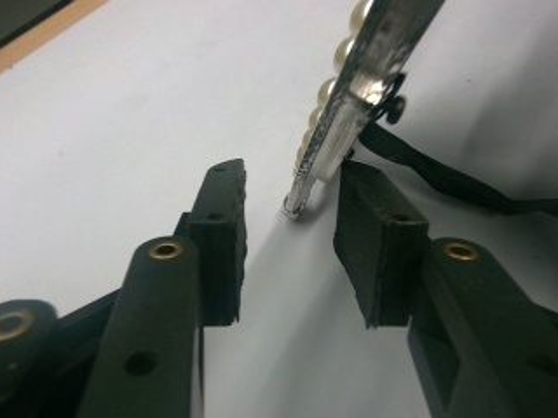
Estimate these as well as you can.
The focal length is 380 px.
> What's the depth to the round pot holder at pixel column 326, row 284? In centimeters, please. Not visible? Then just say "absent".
absent
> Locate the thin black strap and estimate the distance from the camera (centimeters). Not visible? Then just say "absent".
column 464, row 187, 15.5 centimetres
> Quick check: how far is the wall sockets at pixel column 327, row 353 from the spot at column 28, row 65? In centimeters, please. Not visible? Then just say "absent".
absent
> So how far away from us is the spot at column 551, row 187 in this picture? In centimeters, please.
14.9
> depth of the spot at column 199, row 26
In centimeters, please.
27.5
